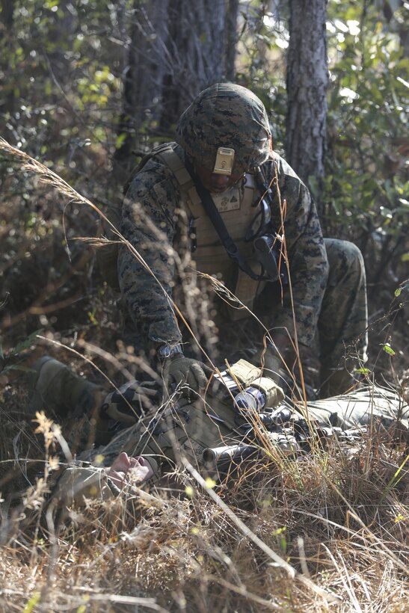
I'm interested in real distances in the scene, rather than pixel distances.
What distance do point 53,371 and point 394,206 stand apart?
7.81 ft

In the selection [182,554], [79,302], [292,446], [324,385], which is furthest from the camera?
[79,302]

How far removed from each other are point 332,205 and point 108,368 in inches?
71.5

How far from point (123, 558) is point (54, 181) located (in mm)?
1331

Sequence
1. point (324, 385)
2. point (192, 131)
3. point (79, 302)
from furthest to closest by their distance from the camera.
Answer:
1. point (79, 302)
2. point (324, 385)
3. point (192, 131)

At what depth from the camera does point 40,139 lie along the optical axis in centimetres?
506

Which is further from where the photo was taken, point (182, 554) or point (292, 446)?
point (292, 446)

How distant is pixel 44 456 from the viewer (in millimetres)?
3049

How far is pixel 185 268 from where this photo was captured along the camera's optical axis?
3.60 metres

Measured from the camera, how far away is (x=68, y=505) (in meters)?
2.34

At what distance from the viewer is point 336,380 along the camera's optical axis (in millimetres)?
3729

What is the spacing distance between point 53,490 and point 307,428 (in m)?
1.09

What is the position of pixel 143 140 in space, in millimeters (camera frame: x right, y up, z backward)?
(-437, 1194, -4926)

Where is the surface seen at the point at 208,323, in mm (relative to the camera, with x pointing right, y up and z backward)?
(17, -64, -2586)

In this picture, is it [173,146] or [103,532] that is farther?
[173,146]

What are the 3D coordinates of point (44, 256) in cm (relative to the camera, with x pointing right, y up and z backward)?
(-114, 36, -486)

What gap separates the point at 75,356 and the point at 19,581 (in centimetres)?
228

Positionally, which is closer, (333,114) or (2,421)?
(2,421)

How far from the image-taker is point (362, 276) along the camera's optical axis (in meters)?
3.83

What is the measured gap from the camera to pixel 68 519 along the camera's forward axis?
94.7 inches

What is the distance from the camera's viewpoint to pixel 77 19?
749cm

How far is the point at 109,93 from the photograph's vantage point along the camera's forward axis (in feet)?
20.0

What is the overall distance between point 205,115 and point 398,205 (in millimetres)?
1921
